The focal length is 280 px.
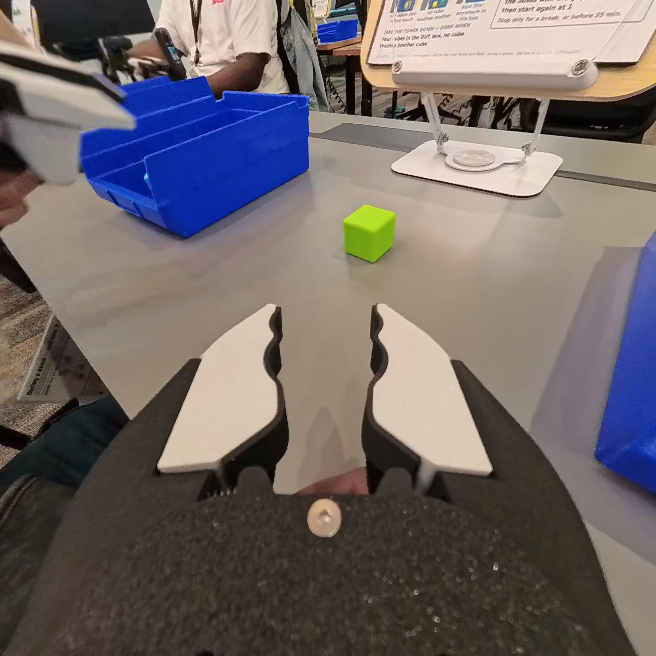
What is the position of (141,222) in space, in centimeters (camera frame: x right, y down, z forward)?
(-28.3, -16.0, 41.9)

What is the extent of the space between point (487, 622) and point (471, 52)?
18.15 inches

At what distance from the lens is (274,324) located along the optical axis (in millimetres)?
114

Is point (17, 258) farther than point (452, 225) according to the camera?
Yes

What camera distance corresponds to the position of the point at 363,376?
8.46 inches

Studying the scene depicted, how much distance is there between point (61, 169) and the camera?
189 millimetres

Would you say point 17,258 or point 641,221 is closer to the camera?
point 641,221

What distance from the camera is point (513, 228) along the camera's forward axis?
324 millimetres

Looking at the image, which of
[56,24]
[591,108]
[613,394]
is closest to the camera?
[613,394]

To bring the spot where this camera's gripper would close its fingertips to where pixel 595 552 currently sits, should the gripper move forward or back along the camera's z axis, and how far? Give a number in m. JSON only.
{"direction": "back", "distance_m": 0.094}

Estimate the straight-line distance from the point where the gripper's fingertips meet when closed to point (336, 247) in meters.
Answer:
0.208

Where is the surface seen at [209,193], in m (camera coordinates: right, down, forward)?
(-0.158, -0.180, 0.369)

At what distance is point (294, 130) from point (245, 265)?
10.21 inches

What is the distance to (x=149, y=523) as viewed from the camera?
0.170ft

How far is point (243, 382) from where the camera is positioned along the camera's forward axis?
0.082 meters

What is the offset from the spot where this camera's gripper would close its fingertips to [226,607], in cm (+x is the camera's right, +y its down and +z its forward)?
(-1.4, 5.0, -10.4)

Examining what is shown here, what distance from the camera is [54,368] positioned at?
579mm

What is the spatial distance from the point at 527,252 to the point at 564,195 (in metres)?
0.151

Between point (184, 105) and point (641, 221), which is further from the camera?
point (184, 105)

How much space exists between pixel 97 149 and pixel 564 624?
0.611 meters

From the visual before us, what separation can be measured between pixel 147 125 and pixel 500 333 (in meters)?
0.586

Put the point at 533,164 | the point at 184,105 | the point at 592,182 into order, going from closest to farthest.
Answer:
the point at 592,182 → the point at 533,164 → the point at 184,105

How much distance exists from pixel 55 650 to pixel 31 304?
84.56 inches

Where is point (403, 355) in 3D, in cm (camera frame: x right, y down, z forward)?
(2.6, 0.9, 9.4)

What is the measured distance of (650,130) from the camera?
2.251 metres

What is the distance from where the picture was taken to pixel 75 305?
303mm

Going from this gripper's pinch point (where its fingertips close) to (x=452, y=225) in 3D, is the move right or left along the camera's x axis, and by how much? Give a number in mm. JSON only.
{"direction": "right", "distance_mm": 155}
